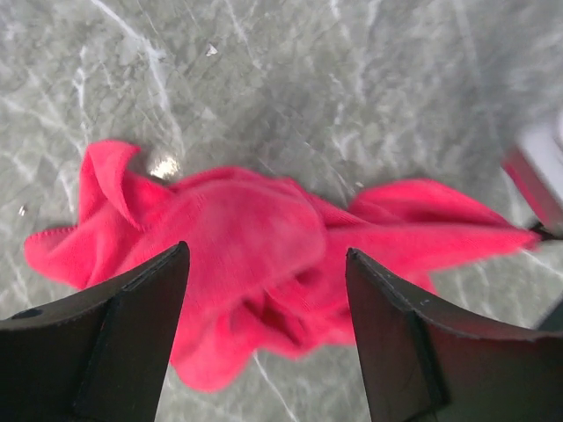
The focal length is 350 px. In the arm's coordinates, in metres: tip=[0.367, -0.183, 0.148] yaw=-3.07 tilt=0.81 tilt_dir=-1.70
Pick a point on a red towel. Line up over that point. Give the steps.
Red towel: at (268, 243)
Going straight down, the gripper lands at: (246, 228)
Offset right in the image ≈ 0.014 m
Offset up in the image ≈ -0.010 m
Image right, in the arm's axes = (cos(yaw), sin(yaw)) = (cos(-3.07), sin(-3.07)) = (-0.997, -0.072)
Image up, in the arm's axes = (-sin(yaw), cos(yaw)) = (0.072, -0.997)
Move = offset right × image right + offset up × image up = 0.014 × (-0.997, -0.072) + (-0.010) × (0.072, -0.997) = (-0.015, 0.009) m
Goal = tip + move = (0.367, -0.183) + (-0.015, 0.009) = (0.352, -0.174) m
Distance to move = √((-0.015)² + 0.009²) = 0.017 m
Lined up before moving (within 0.02 m)? 0.017 < 0.02, so yes
